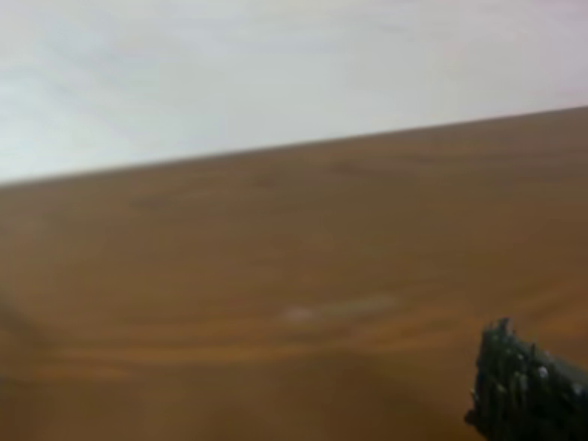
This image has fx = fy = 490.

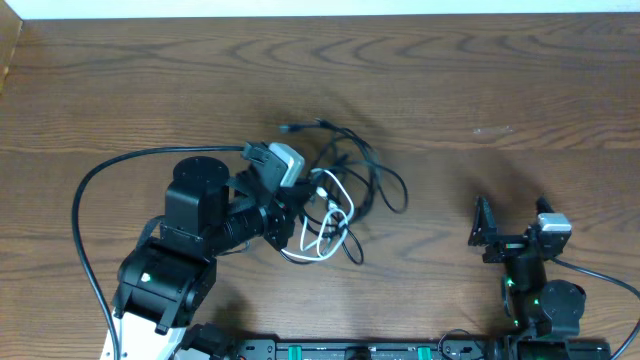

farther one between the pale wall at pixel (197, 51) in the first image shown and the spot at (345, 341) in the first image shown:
pale wall at pixel (197, 51) in the first image shown
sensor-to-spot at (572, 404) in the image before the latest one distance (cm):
7.6
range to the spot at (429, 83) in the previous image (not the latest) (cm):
59.7
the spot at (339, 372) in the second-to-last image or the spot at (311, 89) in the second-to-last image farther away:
spot at (311, 89) in the second-to-last image
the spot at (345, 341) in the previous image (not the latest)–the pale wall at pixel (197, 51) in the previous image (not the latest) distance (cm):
37.3
